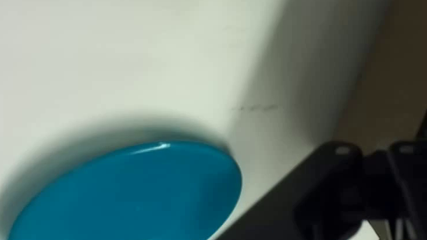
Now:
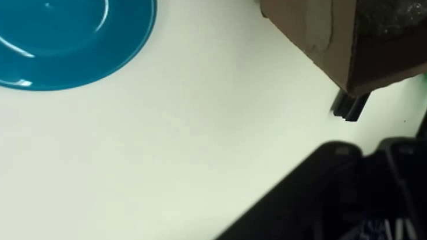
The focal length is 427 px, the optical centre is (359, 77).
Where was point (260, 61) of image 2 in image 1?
hidden
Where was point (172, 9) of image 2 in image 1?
[251, 187]
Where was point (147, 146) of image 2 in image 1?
out of view
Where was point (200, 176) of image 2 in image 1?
out of view
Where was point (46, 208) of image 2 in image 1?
out of view
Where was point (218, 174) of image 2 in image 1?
out of view
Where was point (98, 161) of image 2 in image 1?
out of view
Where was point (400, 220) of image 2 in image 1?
on the gripper
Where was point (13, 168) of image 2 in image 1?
out of view
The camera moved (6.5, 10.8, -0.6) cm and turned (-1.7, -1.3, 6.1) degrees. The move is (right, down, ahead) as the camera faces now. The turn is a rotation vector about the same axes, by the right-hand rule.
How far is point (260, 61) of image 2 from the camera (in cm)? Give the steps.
In image 1: hidden, so can't triangulate
Estimated depth ~ 32.7 cm
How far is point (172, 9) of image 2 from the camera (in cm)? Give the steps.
In image 1: (251, 187)
Lens distortion: small
Corrected for the turn = (251, 187) rotated by (1.7, 1.3, -6.1) degrees = (273, 183)
Shift in y = 183 - 9 = 174 px
Pixels from centre = 183 - 77 = 106 px
Depth = (focal length * move down - pixels from centre * move ahead) / shift = (427 * 10.8 - 106 * (-0.6)) / 174 = (4611.6 - (-63.6)) / 174 = 4675.2 / 174 = 26.9 cm
